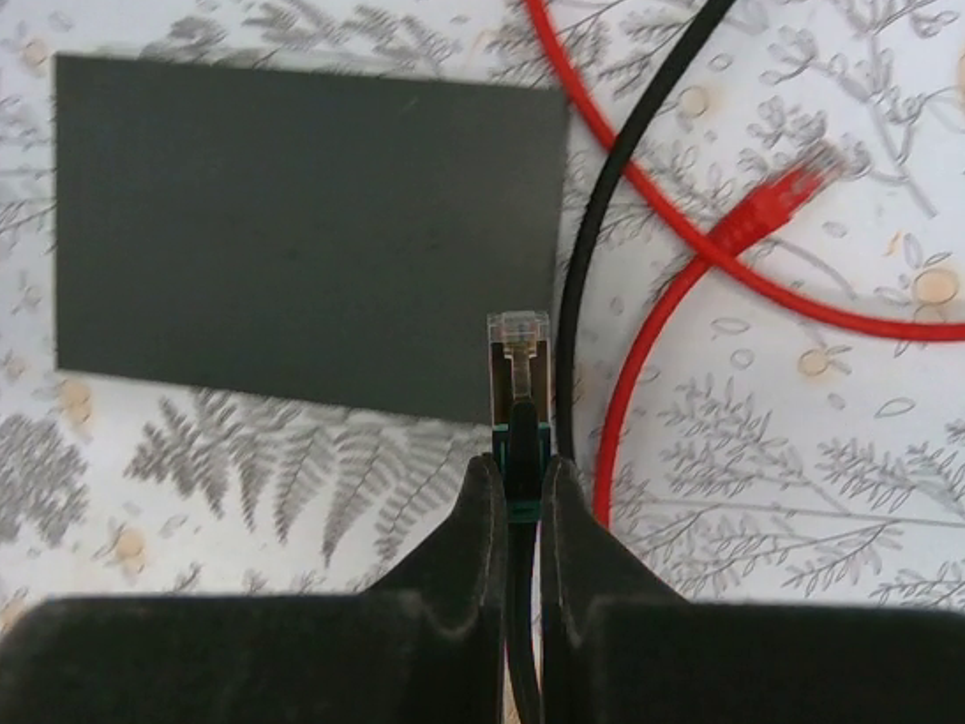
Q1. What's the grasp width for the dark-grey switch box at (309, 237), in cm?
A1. 9.6 centimeters.

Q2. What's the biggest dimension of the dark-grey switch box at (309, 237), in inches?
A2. 6.2 inches.

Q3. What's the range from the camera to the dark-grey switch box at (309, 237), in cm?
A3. 20.8 centimeters.

